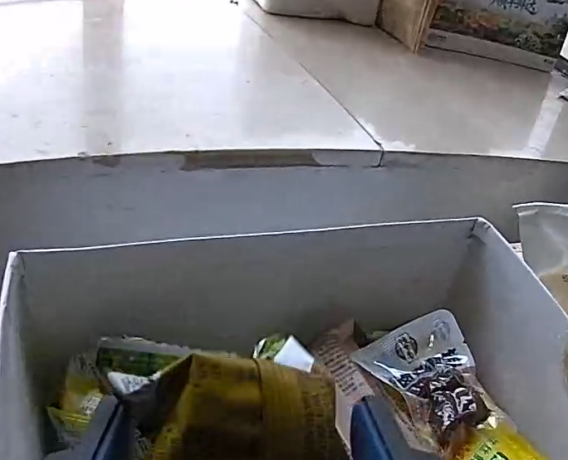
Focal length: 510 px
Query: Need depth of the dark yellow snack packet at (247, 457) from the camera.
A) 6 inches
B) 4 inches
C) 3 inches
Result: B
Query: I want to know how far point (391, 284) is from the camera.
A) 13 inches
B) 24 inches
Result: A
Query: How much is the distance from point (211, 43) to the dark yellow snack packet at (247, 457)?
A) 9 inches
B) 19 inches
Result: B
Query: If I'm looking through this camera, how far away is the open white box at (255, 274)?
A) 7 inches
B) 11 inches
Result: B
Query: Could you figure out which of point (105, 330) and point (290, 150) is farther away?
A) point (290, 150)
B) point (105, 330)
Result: A
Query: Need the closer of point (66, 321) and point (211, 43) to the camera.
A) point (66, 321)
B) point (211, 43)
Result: A
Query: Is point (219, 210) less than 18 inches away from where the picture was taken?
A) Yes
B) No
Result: A
